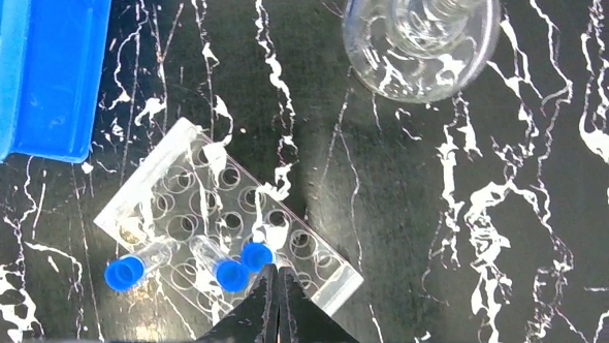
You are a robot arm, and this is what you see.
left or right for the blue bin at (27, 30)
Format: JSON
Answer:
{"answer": "left"}
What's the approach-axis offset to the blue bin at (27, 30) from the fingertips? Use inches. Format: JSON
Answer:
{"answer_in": 3.2}
